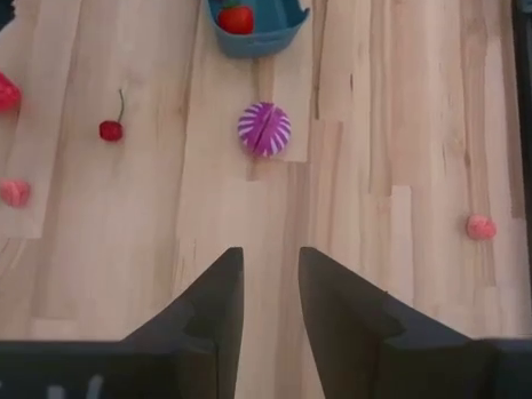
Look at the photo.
In the image, the cherry @ (110, 128) is, relative to the purple-and-white ball @ (264, 128), on the left.
If the robot picked up the cherry @ (110, 128), it would carry it to the teal tupperware @ (280, 15) by moving it to the right in the frame.
Vertical direction in the photo, the teal tupperware @ (280, 15) to the purple-and-white ball @ (264, 128): down.
Along the image's vertical axis, the cherry @ (110, 128) is displaced from the teal tupperware @ (280, 15) in this direction: down.
